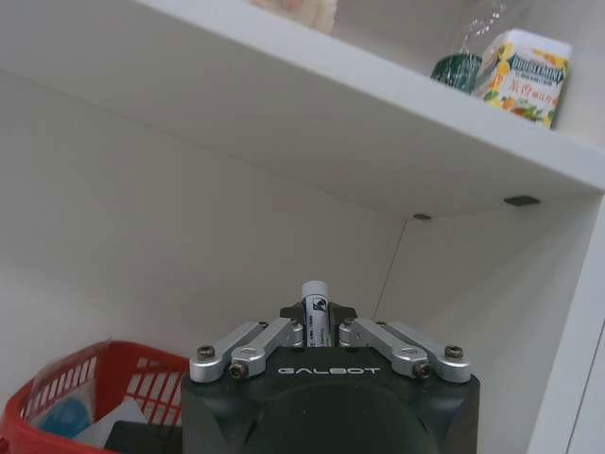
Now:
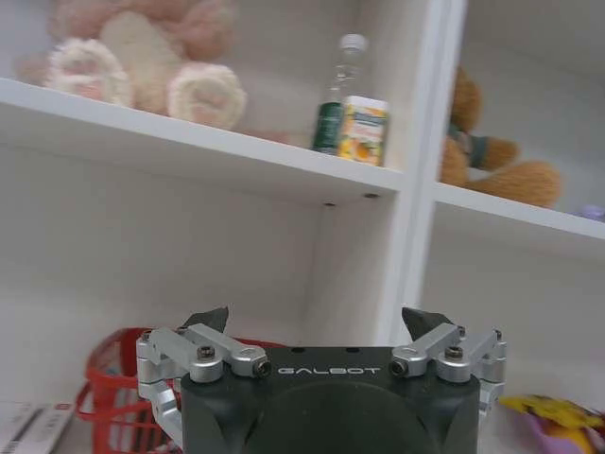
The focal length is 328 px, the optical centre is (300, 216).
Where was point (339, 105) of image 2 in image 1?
[473, 58]
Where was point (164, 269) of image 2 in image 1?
[176, 271]
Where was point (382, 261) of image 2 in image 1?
[559, 324]
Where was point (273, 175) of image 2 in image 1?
[362, 142]
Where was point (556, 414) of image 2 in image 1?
out of view
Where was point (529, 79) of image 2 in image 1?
out of view
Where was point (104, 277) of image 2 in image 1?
[97, 269]
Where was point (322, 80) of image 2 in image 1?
[425, 51]
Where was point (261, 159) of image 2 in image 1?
[359, 87]
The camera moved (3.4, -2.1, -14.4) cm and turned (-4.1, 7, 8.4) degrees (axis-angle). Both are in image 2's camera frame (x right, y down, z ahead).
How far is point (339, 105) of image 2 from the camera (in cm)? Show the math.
In image 1: (473, 58)
Lens distortion: small
With the camera's turn undone = (473, 58) rotated by (4.1, -7, -8.4) degrees = (405, 16)
Disparity in y = 16 - 105 = -89 px
Pixels from centre = 16 - 216 = -200 px
Depth = (focal length · move down - pixels from centre · move ahead) / disparity = (328 · (-2.1) - (-200) · (-14.4)) / (-89) = (-688.8 - 2880) / (-89) = -3568.8 / (-89) = 40.1 cm
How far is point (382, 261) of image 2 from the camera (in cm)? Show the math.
In image 1: (559, 324)
Lens distortion: small
With the camera's turn undone = (559, 324) rotated by (4.1, -7, -8.4) degrees = (506, 259)
Disparity in x = 506 - 382 = 124 px
Pixels from centre = 506 - 300 = 206 px
Depth = (focal length · move right - pixels from centre · move ahead) / disparity = (328 · 3.4 - 206 · (-14.4)) / 124 = (1115.2 - (-2966.4)) / 124 = 4081.6 / 124 = 32.9 cm
